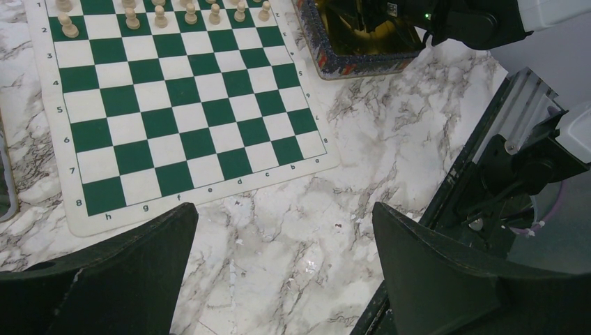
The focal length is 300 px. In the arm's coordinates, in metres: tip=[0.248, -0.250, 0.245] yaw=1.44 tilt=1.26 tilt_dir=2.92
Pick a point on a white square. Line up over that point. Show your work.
White square: at (72, 50)
Going straight down, the gripper lands at: (235, 256)
Error right in the image ≈ -0.217 m
Error up in the image ≈ 0.236 m
Image right, in the arm's axes = (cos(yaw), sin(yaw)) = (cos(1.44), sin(1.44)) = (0.130, 0.991)
Image up, in the arm's axes = (-sin(yaw), cos(yaw)) = (-0.991, 0.130)
Move = error right × image right + error up × image up = -0.217 × (0.130, 0.991) + 0.236 × (-0.991, 0.130) = (-0.262, -0.184) m
New position = tip + move = (0.248, -0.250) + (-0.262, -0.184) = (-0.014, -0.434) m
Length of the move = √((-0.262)² + (-0.184)²) = 0.320 m
Lined up already (within 0.02 m)? 0.320 ≥ 0.02, so no
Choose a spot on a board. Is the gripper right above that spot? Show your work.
Board: at (187, 122)
Going straight down, the gripper lands at: (235, 256)
Error right in the image ≈ -0.073 m
Error up in the image ≈ 0.162 m
Image right, in the arm's axes = (cos(yaw), sin(yaw)) = (cos(1.44), sin(1.44)) = (0.130, 0.991)
Image up, in the arm's axes = (-sin(yaw), cos(yaw)) = (-0.991, 0.130)
Move = error right × image right + error up × image up = -0.073 × (0.130, 0.991) + 0.162 × (-0.991, 0.130) = (-0.170, -0.051) m
New position = tip + move = (0.248, -0.250) + (-0.170, -0.051) = (0.078, -0.301) m
Length of the move = √((-0.170)² + (-0.051)²) = 0.177 m
Lined up (within 0.02 m)? 0.177 ≥ 0.02, so no
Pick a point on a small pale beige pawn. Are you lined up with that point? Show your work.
Small pale beige pawn: at (189, 17)
Going straight down, the gripper lands at: (235, 256)
Error right in the image ≈ -0.091 m
Error up in the image ≈ 0.323 m
Image right, in the arm's axes = (cos(yaw), sin(yaw)) = (cos(1.44), sin(1.44)) = (0.130, 0.991)
Image up, in the arm's axes = (-sin(yaw), cos(yaw)) = (-0.991, 0.130)
Move = error right × image right + error up × image up = -0.091 × (0.130, 0.991) + 0.323 × (-0.991, 0.130) = (-0.332, -0.048) m
New position = tip + move = (0.248, -0.250) + (-0.332, -0.048) = (-0.084, -0.298) m
Length of the move = √((-0.332)² + (-0.048)²) = 0.335 m
Lined up (within 0.02 m)? 0.335 ≥ 0.02, so no
